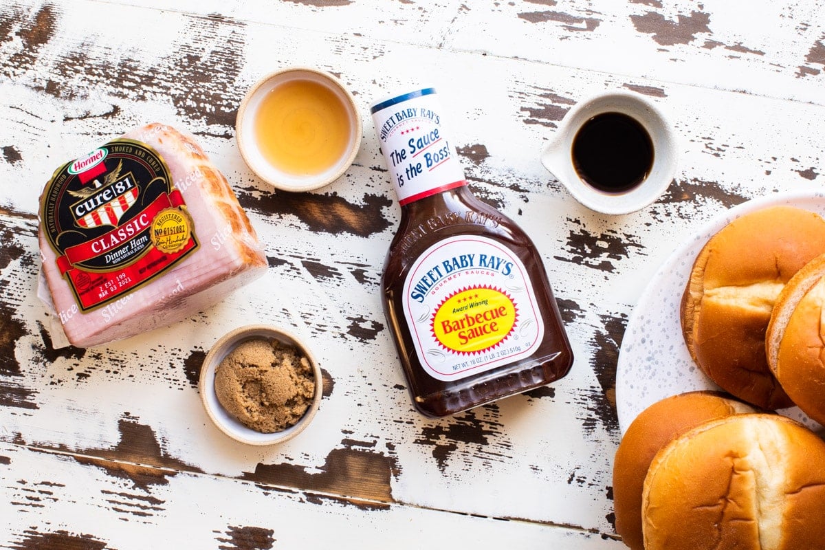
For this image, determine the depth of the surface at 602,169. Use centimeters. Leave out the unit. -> 51.6
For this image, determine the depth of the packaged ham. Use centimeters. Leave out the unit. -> 48.5
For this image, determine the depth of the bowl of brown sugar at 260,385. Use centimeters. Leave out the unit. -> 50.7
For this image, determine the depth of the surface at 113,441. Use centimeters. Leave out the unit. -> 53.8
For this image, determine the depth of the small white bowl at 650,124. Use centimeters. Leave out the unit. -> 50.8
